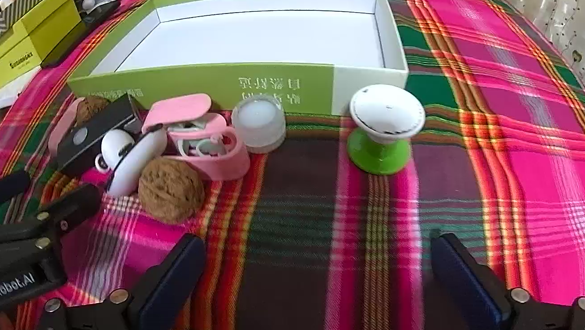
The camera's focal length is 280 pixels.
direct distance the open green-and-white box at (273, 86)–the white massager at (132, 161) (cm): 8.4
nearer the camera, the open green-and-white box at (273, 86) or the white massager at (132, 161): white massager
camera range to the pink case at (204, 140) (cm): 12.9
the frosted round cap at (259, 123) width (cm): 2.6
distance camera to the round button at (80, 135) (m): 0.126
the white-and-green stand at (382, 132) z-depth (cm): 11.1
